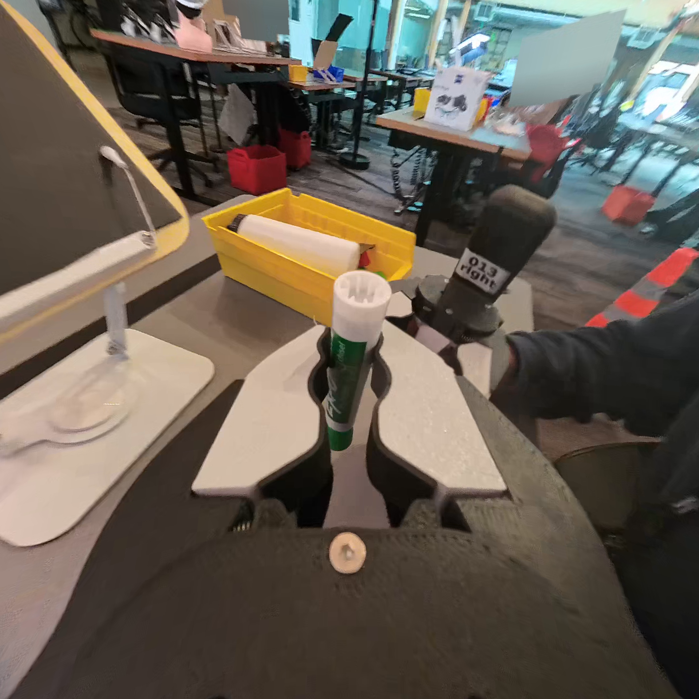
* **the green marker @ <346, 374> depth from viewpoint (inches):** 4.6
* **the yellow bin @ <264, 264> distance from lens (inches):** 17.6
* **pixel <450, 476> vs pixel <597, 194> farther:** pixel <597, 194>
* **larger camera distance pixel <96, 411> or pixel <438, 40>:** pixel <438, 40>
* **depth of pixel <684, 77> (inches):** 160.0
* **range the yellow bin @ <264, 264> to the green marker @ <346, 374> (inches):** 14.9
